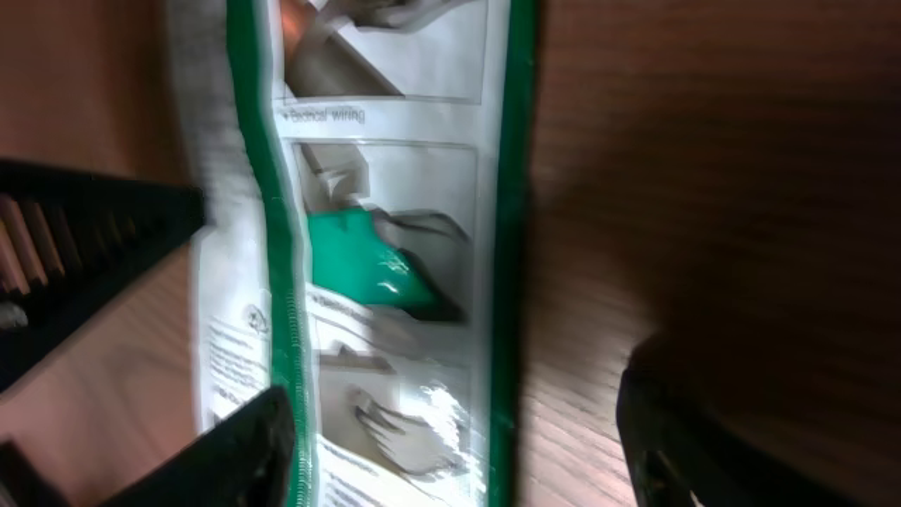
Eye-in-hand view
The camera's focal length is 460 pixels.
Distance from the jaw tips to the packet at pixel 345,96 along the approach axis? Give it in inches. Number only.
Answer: 2.0
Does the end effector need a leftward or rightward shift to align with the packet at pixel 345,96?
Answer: left
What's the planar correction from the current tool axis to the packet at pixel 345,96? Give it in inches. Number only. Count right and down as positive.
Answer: [-1.0, -2.3]
